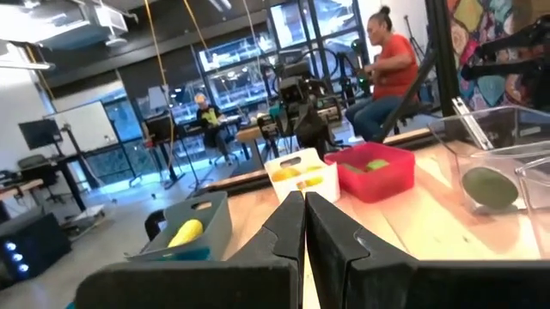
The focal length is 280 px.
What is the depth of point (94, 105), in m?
4.166
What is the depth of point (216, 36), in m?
4.137
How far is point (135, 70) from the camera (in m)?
4.291
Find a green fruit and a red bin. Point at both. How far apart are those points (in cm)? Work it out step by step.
Green fruit: pixel (490, 188), depth ≈ 38.3 cm
Red bin: pixel (375, 184), depth ≈ 51.7 cm
Gap across the image ≈ 11.4 cm
Depth gap = 51.7 − 38.3 = 13.4 cm
Straight-line distance = √(gap across the image² + depth gap²) = √(11.4² + 13.4²) = 17.6 cm
